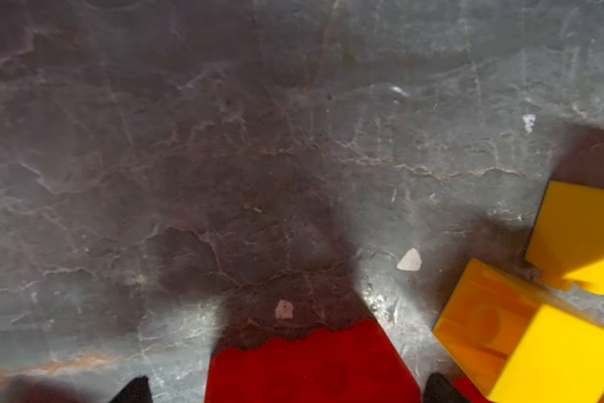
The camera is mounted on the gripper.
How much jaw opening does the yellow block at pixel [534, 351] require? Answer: Around 3.2 cm.
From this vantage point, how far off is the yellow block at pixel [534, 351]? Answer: Around 9.7 cm.
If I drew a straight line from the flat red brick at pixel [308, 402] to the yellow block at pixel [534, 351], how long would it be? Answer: Around 6.7 cm.
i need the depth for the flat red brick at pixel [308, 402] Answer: Around 9.5 cm.
